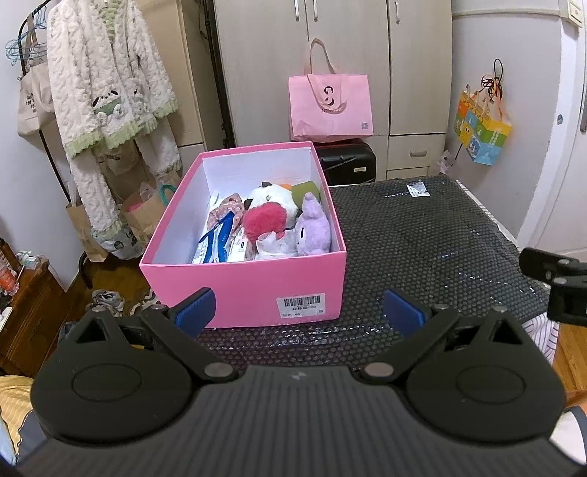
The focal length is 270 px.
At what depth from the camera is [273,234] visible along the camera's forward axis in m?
0.335

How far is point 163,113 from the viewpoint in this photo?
0.945 metres

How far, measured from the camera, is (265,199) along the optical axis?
1.310 ft

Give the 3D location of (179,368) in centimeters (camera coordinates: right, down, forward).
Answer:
(-3.0, 3.6, 5.8)

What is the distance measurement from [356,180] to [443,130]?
24.53 inches

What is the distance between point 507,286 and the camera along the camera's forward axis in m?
0.304

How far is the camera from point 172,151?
116.3 centimetres

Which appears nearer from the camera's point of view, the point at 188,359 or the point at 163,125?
the point at 188,359

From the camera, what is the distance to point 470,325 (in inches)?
3.10

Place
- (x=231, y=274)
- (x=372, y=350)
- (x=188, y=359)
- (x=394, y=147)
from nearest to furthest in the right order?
(x=188, y=359) < (x=231, y=274) < (x=372, y=350) < (x=394, y=147)

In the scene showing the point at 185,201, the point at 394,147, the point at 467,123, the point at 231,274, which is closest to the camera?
the point at 231,274

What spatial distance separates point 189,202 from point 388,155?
110.1 centimetres

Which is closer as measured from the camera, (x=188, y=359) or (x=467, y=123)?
(x=188, y=359)

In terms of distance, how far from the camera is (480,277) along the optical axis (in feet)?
1.063

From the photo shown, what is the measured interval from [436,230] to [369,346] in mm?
244

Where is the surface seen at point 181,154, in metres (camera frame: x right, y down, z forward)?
(-0.573, -0.357, 1.238)

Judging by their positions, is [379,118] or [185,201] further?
[379,118]

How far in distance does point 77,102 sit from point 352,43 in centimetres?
102.3

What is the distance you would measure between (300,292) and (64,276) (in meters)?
1.493

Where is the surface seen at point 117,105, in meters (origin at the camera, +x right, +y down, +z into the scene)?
(-0.603, -0.406, 0.710)

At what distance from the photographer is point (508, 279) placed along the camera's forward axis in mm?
312

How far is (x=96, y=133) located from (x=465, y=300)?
3.167 feet

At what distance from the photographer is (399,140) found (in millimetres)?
1211
